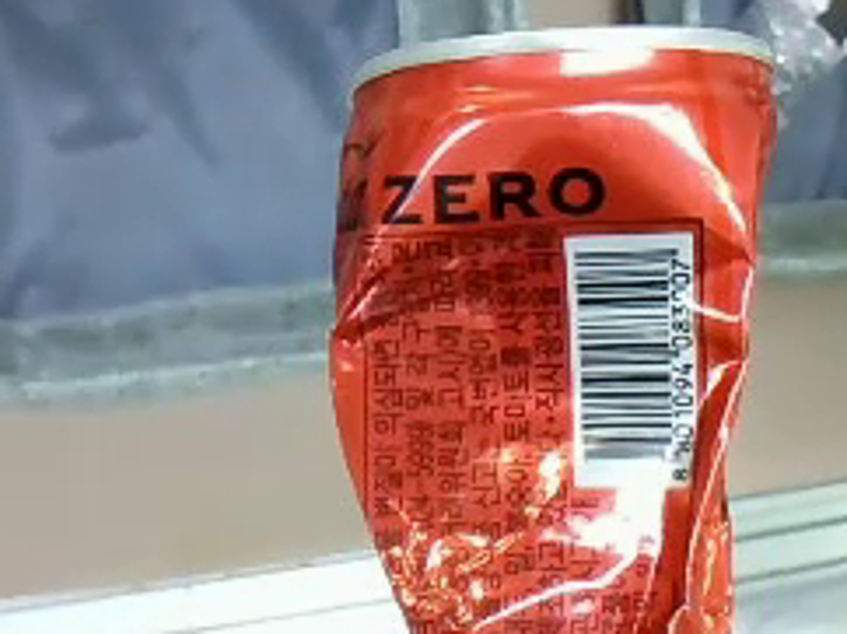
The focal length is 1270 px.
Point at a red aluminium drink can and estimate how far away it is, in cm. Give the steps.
Position in the image: (554, 183)
Opposite edges: (386, 561), (728, 577)
Apparent size = sqrt((728 - 386)^2 + (577 - 561)^2) = 342 px
Physical size ≈ 3.7 cm
Depth = focal length * physical size / apparent size = 1270 * 3.7 / 342 = 13.7 cm
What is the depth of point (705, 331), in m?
0.13
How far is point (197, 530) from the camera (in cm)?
60.2
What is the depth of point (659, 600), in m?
0.13
